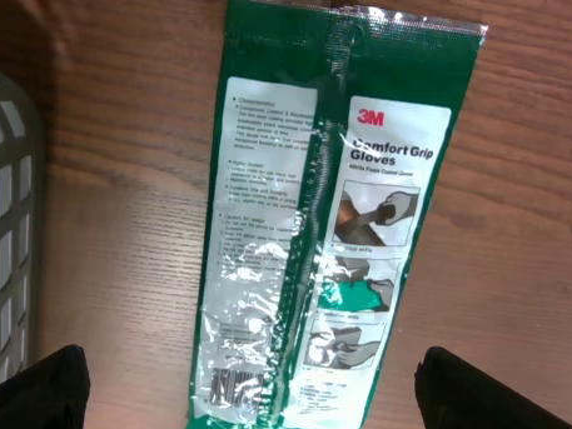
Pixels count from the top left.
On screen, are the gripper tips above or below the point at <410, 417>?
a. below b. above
b
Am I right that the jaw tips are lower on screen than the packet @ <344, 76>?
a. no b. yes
b
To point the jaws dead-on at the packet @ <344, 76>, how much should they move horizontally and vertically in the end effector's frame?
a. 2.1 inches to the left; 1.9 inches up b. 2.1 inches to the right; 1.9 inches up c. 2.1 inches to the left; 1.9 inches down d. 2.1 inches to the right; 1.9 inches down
b
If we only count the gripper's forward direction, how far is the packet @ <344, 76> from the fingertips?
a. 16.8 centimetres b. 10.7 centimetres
a
